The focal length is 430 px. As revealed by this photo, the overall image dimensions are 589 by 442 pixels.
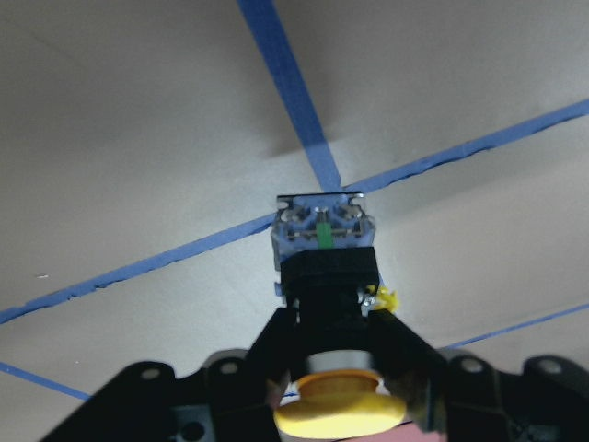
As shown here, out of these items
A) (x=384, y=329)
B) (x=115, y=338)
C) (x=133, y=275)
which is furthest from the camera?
(x=115, y=338)

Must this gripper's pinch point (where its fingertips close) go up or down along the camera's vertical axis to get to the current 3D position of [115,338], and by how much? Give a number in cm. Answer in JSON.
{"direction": "down", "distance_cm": 3.6}

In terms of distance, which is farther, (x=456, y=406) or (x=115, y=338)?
(x=115, y=338)

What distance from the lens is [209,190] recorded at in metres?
0.187

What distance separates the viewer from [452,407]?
0.085 meters

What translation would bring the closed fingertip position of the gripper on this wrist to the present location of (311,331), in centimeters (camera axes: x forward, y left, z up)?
(-3.2, 0.9, 0.6)

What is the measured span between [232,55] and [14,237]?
12.9 cm

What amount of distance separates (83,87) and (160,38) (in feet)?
0.105

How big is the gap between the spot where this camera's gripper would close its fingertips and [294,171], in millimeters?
67

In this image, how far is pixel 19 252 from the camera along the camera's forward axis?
197 millimetres

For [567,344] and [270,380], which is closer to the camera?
[270,380]

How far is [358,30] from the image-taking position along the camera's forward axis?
143 millimetres

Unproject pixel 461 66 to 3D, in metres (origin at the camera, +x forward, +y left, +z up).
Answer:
(0.161, -0.060, 0.057)

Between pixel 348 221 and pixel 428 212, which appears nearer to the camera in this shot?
pixel 348 221

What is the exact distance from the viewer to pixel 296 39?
0.142 m

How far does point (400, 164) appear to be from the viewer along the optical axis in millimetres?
195

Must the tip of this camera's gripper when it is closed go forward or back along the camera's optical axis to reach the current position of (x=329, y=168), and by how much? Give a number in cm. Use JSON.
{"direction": "forward", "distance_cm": 3.0}

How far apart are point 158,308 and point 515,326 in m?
0.296

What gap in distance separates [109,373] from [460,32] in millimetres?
303

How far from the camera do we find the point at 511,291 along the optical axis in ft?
1.033

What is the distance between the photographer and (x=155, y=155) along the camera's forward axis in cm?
16.8

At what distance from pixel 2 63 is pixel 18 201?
6.3 centimetres

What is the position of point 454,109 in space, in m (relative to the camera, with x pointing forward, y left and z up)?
(0.175, -0.062, 0.045)

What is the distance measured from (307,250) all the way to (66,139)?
0.317 ft

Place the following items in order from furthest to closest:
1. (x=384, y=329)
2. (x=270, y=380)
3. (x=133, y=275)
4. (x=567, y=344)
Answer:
(x=567, y=344)
(x=133, y=275)
(x=384, y=329)
(x=270, y=380)

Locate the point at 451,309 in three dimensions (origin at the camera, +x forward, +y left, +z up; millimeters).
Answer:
(322, -112, -68)

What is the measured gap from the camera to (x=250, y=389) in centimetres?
9.8
